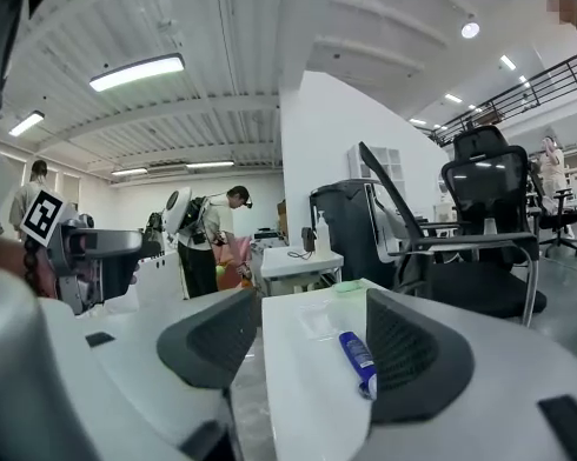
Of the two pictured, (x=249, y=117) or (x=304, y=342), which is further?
(x=249, y=117)

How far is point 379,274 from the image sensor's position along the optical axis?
1469 millimetres

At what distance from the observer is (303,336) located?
41.3cm

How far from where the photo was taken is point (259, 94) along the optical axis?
2.136m

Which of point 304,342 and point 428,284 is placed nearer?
point 428,284

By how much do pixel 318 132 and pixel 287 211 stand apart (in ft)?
5.116

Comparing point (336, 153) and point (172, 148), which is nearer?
point (336, 153)

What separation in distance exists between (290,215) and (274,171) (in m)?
3.174

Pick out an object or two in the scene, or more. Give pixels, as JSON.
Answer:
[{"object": "bottle", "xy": [357, 359]}]

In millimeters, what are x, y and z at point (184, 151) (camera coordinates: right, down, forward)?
(-2495, -1773, 3689)

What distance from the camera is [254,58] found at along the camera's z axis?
1.459 metres

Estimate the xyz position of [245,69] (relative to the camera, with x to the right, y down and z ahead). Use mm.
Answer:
(-586, -1897, 1636)

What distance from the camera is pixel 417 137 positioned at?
2921mm

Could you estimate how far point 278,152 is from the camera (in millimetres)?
3929

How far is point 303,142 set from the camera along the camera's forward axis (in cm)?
188.0

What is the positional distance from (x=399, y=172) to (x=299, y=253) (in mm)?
2517

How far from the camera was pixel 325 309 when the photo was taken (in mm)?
524

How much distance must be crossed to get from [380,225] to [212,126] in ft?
10.855
